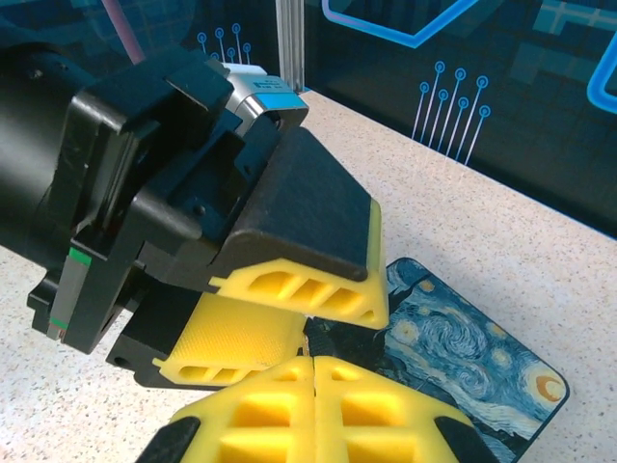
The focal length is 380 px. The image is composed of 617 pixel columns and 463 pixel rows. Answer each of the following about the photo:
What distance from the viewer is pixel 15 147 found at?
0.296ft

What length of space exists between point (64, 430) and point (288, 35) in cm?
75.0

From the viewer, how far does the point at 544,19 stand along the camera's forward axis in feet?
1.518

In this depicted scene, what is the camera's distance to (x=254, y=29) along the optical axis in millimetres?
734

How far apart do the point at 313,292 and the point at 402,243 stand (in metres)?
0.405

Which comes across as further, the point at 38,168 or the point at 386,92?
the point at 386,92

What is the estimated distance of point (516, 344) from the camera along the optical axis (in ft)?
1.014

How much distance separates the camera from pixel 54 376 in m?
0.367

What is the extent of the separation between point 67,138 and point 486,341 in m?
0.326

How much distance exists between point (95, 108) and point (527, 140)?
607 mm

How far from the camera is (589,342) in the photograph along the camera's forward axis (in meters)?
0.392

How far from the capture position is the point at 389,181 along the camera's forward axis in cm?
58.4

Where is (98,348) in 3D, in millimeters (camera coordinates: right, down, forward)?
(-218, 117, 387)

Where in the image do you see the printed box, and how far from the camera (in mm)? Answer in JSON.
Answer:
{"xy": [463, 342], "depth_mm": 311}

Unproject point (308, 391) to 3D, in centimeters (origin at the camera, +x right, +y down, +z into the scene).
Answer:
(0.0, 3.0, 7.2)

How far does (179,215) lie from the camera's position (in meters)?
0.080

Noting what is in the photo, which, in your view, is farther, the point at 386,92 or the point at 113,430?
the point at 386,92

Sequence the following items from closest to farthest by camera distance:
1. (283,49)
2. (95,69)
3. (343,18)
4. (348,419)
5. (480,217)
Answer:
(348,419), (480,217), (95,69), (343,18), (283,49)
